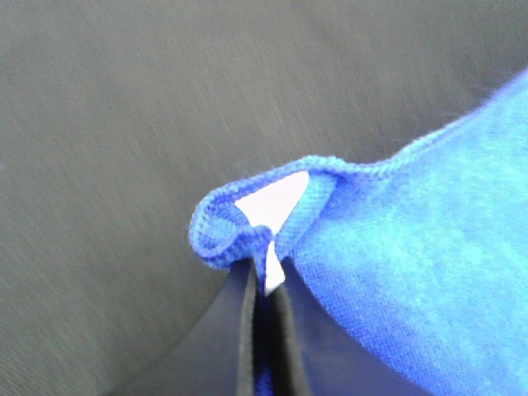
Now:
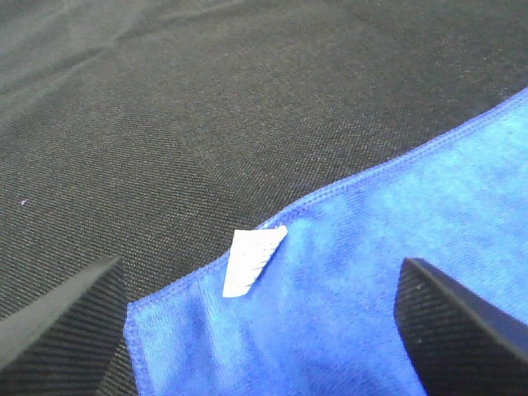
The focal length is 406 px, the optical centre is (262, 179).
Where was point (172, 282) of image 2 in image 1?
moved
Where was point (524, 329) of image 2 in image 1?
on the gripper
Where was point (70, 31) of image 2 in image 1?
out of view
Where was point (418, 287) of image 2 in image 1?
on the gripper
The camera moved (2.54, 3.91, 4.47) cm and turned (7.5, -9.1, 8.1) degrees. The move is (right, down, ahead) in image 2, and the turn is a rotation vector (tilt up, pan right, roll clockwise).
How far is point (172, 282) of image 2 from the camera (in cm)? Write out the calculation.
Match in image 1: it moved, so can't triangulate
Estimated depth ≈ 19.0 cm
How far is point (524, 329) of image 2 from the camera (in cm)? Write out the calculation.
Match in image 1: it moves with the camera, so can't triangulate
Estimated depth ≈ 8.2 cm
